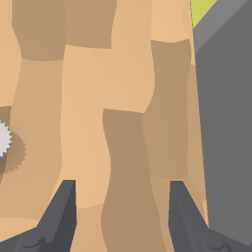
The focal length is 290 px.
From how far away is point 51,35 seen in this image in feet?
0.924

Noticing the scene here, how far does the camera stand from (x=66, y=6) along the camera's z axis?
11.59 inches

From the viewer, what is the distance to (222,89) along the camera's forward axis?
0.800m

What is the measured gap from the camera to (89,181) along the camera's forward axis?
0.255 meters

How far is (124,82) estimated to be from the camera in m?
0.290
